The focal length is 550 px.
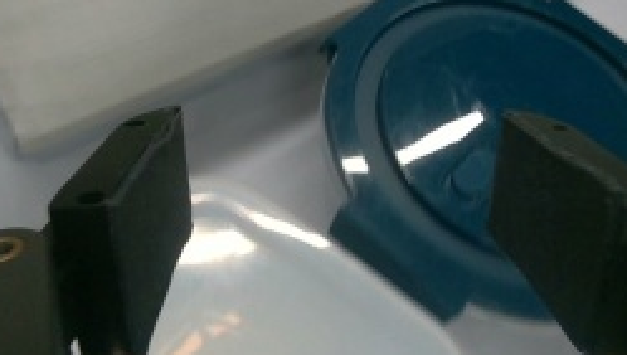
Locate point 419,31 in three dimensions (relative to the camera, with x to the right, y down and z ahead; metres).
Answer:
(0.043, -0.059, 0.220)

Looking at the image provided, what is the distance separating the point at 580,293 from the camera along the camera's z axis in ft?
0.282

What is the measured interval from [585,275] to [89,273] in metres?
0.074

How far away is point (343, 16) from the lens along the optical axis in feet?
0.963

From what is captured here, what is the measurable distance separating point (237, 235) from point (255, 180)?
29mm

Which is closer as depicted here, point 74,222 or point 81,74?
point 74,222

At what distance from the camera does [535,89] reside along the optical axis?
0.215 meters

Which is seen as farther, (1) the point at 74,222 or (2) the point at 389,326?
(2) the point at 389,326

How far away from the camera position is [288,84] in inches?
11.11

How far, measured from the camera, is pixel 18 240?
7.5 centimetres

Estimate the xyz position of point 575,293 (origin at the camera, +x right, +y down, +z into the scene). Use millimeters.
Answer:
(41, 18, 87)

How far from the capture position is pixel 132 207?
82 millimetres

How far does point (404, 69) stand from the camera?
209mm

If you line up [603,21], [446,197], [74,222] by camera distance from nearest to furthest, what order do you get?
1. [74,222]
2. [446,197]
3. [603,21]

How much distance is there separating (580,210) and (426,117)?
117 millimetres

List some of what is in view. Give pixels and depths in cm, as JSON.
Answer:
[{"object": "lid", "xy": [275, 351], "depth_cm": 22.1}]

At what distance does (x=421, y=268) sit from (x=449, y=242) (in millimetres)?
13

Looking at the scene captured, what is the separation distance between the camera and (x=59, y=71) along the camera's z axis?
0.808ft
